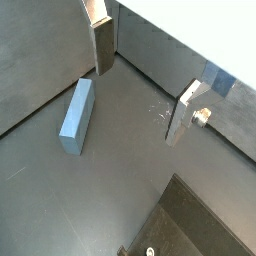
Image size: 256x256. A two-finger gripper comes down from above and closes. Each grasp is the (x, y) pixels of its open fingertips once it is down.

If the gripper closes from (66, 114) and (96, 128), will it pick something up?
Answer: Yes

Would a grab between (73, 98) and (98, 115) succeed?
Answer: Yes

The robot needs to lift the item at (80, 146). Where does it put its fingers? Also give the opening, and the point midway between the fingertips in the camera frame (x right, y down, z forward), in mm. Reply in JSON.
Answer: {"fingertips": [[63, 119], [99, 122]], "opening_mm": 68, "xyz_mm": [-80, -11, 285]}

